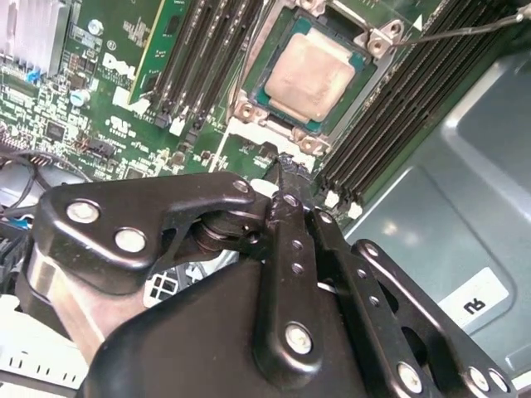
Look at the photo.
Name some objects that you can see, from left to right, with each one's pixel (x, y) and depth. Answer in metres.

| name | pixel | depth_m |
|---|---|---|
| silver heat sink | [32, 32] | 0.176 |
| green motherboard | [138, 88] | 0.175 |
| black memory slot | [164, 83] | 0.198 |
| green RAM module | [168, 24] | 0.164 |
| black memory slot | [198, 36] | 0.185 |
| black memory slot | [207, 65] | 0.195 |
| black memory slot | [226, 58] | 0.193 |
| black memory slot | [431, 71] | 0.195 |

